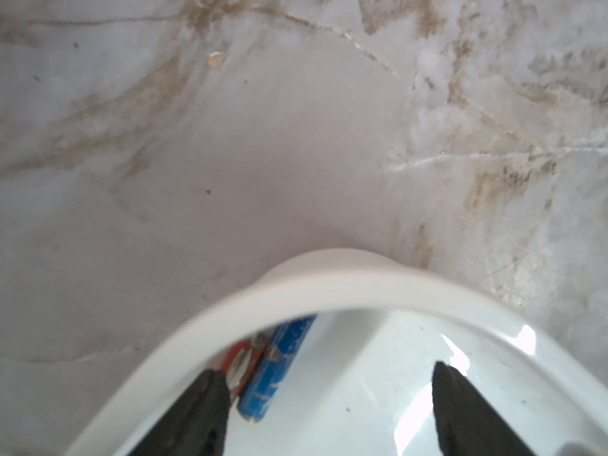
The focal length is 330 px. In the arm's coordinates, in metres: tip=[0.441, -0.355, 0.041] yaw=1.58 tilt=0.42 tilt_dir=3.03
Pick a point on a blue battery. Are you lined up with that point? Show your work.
Blue battery: pixel (289, 335)
Spot straight below the gripper: (327, 343)
Offset right in the picture ≈ -0.013 m
Offset up in the picture ≈ 0.006 m
Picture right, in the arm's axes = (cos(yaw), sin(yaw)) = (cos(1.58), sin(1.58)) = (-0.009, 1.000)
Picture up, in the arm's axes = (-sin(yaw), cos(yaw)) = (-1.000, -0.009)
Move = offset right * picture right + offset up * picture up = -0.013 * (-0.009, 1.000) + 0.006 * (-1.000, -0.009) = (-0.006, -0.013) m
New position = tip + move = (0.441, -0.355) + (-0.006, -0.013) = (0.435, -0.368) m
Distance to move = sqrt((-0.006)^2 + (-0.013)^2) = 0.014 m
Lined up (within 0.02 m)? 0.014 < 0.02, so yes
